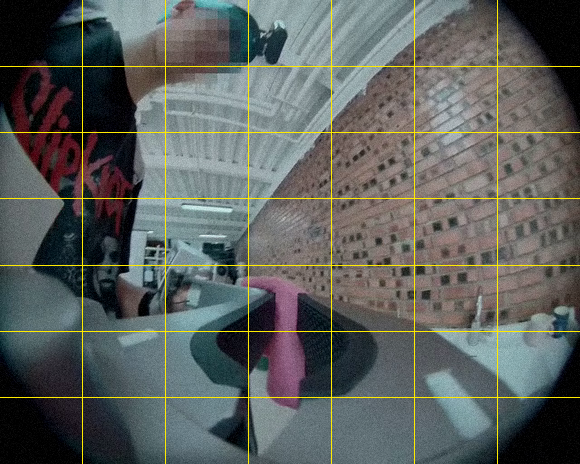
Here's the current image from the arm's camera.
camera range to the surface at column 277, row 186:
2.26 m
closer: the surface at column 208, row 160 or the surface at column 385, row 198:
the surface at column 385, row 198
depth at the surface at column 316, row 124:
1.23 m
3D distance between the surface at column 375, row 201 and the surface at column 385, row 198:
0.07 m
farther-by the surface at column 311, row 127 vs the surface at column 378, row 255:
0.56 m
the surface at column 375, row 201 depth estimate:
0.75 m
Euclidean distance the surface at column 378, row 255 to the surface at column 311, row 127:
1.38 m
